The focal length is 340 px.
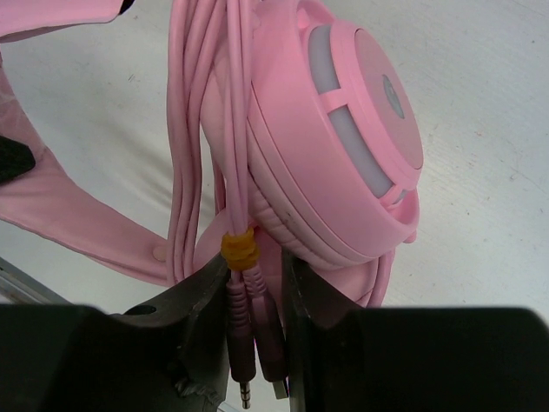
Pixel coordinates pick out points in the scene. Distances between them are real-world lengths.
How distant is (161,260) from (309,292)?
129 millimetres

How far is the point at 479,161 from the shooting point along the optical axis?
0.24 meters

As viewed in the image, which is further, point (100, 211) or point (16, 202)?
point (100, 211)

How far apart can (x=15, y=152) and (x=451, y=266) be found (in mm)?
288

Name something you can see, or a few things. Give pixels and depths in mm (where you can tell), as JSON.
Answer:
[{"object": "headphones", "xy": [288, 185], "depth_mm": 102}, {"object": "pale table", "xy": [484, 172], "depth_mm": 245}, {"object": "cable", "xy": [193, 129]}, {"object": "yellow band", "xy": [239, 249]}, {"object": "headband", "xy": [76, 215], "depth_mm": 185}]

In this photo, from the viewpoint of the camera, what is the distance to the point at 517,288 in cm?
25.2

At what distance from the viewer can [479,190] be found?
247 mm

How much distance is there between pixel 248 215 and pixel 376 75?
0.205 ft

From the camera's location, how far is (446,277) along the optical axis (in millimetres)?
258

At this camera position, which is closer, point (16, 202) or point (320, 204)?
point (320, 204)

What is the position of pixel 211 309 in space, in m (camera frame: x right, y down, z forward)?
(-0.016, 0.027, 0.087)

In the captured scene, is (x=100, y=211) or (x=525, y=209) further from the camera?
(x=525, y=209)

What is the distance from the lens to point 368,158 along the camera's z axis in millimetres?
103

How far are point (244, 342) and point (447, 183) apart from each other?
20.5 cm

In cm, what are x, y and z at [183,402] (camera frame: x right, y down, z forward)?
(-1.9, 4.1, 7.0)

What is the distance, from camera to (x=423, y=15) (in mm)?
237

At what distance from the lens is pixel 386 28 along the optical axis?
24.2 centimetres

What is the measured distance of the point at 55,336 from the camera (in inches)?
1.26
